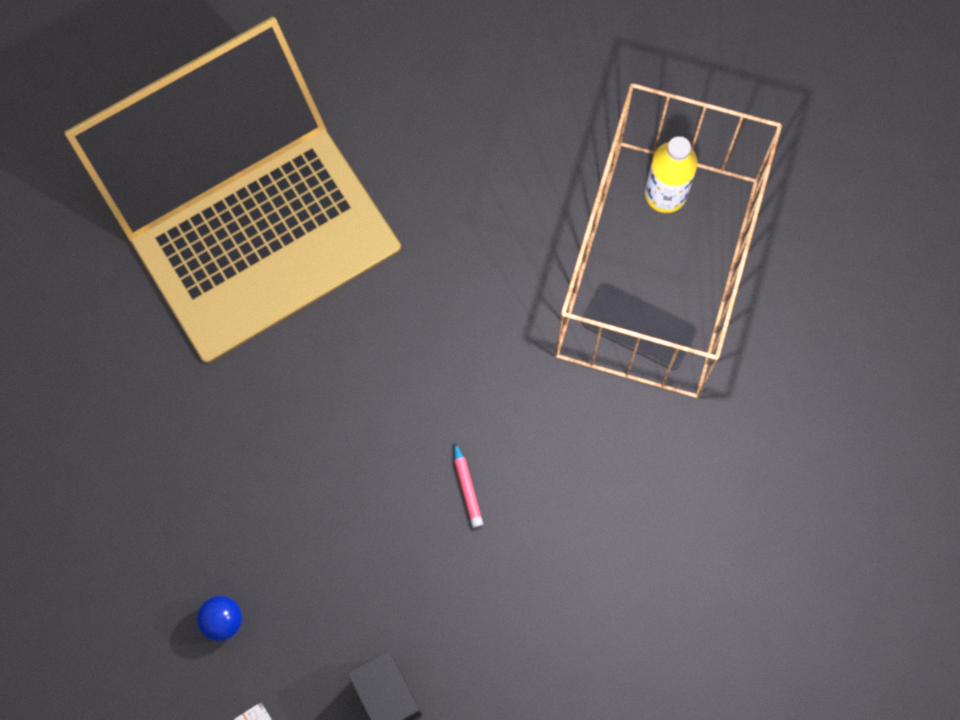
Prompt: is point x=220, y=231 closer than 3.9 m to the camera
Answer yes or no.
Response: Yes

Prompt: is the ball at x=219, y=618 closer than 4 m to the camera
Answer yes or no.
Response: Yes

Prompt: is the phone at x=640, y=321 closer than 5 m to the camera
Answer yes or no.
Response: Yes

Prompt: is the bottle at x=671, y=175 closer than 5 m to the camera
Answer yes or no.
Response: Yes

Prompt: is the laptop at x=233, y=191 closer than 1 m to the camera
Answer yes or no.
Response: No

Prompt: is point x=229, y=616 closer than 1 m to the camera
Answer yes or no.
Response: No

Prompt: Work out how far point x=587, y=314 is from the camera's viewpoint.
Response: 2.23 m

